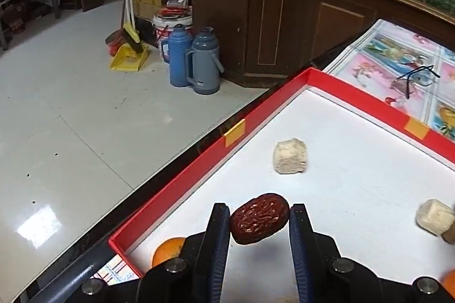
Scanning the photo from top to bottom, which of the beige cake or the dark red wrinkled date would you reach first? The beige cake.
Hooking the red-rimmed white tray near (x=356, y=91) and towing it leftward across the picture would take it which way, away from the centre or toward the centre? Toward the centre.
Suppose a leash fixed at the camera lets a toy go as far as the dark red wrinkled date at most. Could the toy get to the beige cake? No.
If the beige cake were moved to exactly where the dark red wrinkled date is, would it look smaller in the photo? No.
Would rotating the camera to the right push the red-rimmed white tray near (x=356, y=91) further from the centre of view? No.
